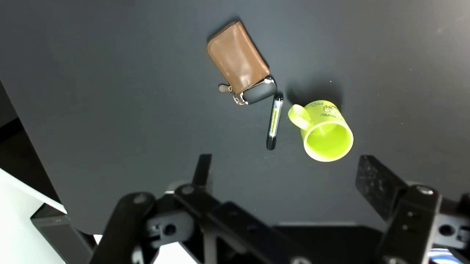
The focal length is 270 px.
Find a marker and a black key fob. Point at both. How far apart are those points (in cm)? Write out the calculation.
Marker: at (274, 119), depth ≈ 56.0 cm
Black key fob: at (260, 90), depth ≈ 53.2 cm
Difference across the image ≈ 6.5 cm
Depth difference = 56.0 - 53.2 = 2.8 cm
Total distance = √(difference across the image² + depth difference²) = √(6.5² + 2.8²) = 7.1 cm
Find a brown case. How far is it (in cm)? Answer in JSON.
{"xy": [239, 55], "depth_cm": 49.0}
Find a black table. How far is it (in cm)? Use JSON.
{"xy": [128, 110], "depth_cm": 59.6}
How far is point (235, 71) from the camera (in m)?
0.504
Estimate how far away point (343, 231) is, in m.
0.093
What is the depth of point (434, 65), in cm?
49.9
